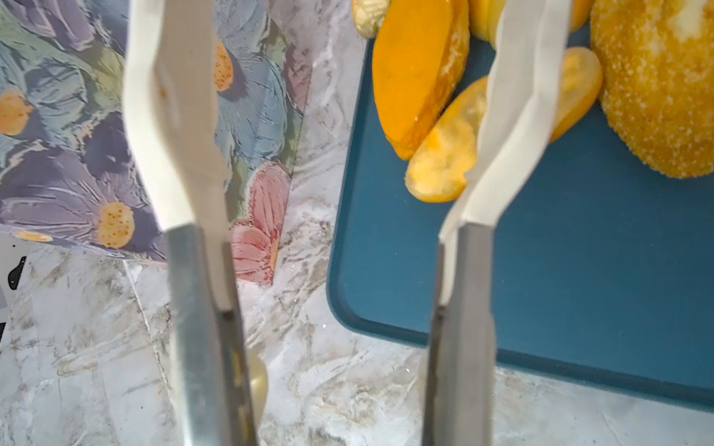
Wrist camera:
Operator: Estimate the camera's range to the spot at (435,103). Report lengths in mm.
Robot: 283 millimeters
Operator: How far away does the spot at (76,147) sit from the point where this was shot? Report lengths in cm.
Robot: 20.5 centimeters
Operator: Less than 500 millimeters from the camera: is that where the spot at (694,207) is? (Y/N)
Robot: Y
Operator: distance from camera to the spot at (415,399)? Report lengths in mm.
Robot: 275 millimeters
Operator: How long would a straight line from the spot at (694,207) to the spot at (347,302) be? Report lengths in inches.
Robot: 8.9 inches
